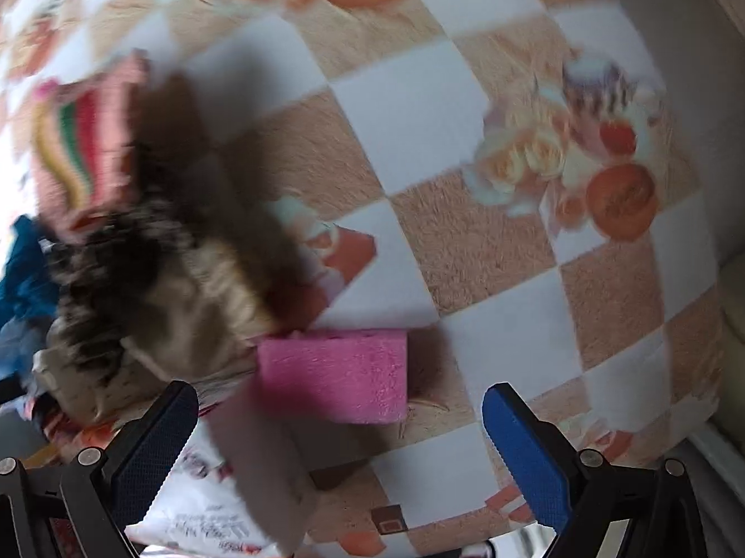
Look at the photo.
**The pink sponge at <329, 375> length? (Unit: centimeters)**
7 cm

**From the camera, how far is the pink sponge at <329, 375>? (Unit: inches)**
6 in

